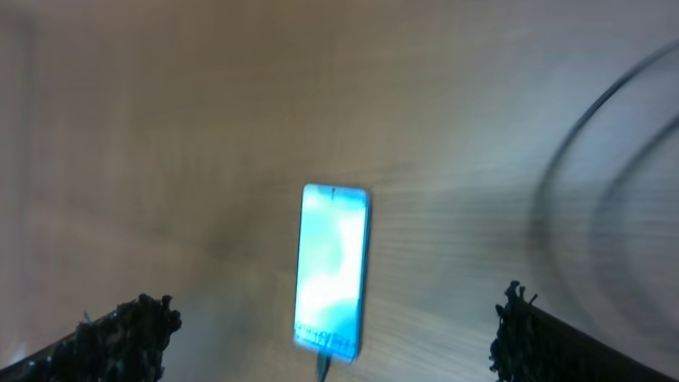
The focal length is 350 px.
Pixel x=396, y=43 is 0.0 centimeters above the table.
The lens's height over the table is 31.0 centimeters.
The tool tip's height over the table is 22.6 centimeters.
